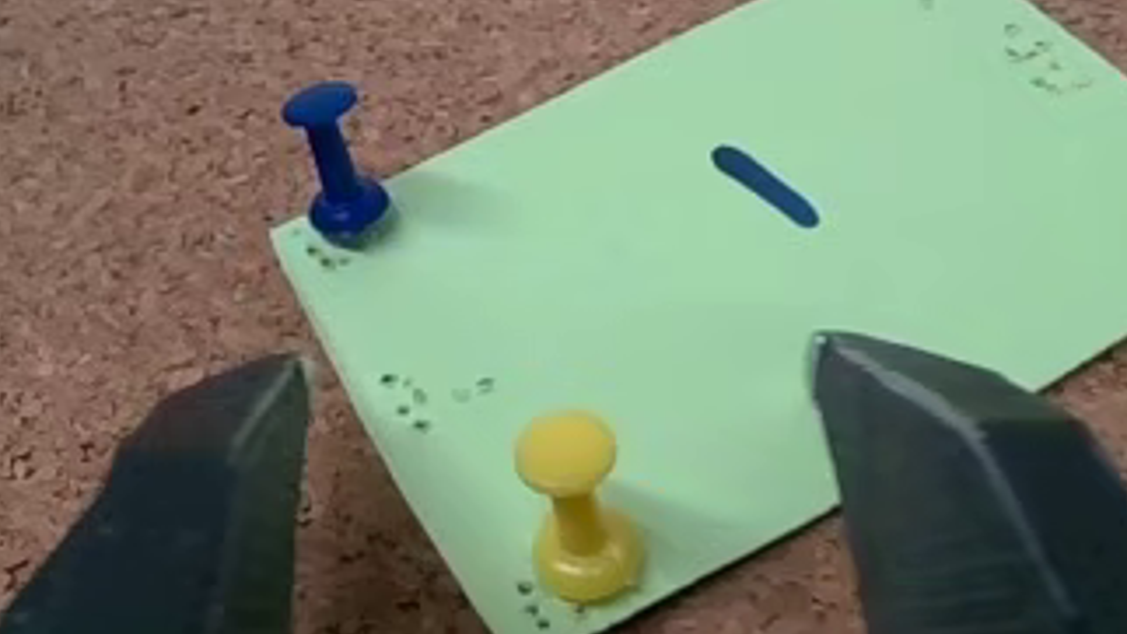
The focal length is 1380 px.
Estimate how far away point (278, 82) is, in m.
0.15
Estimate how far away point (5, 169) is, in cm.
14.5
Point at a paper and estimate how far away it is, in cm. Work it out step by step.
Position in the image: (1013, 204)
Opposite edges: (386, 458), (1114, 74)
Apparent size = sqrt((1114 - 386)^2 + (458 - 74)^2) = 823 px
True size ≈ 7.4 cm
Distance from the camera = focal length * true size / apparent size = 1380 * 7.4 / 823 = 12.4 cm
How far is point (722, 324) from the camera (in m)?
0.12
